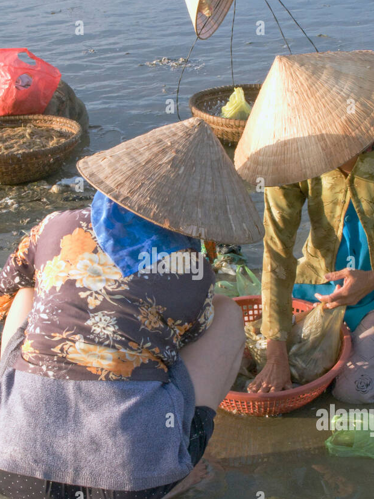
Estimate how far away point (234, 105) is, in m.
5.102
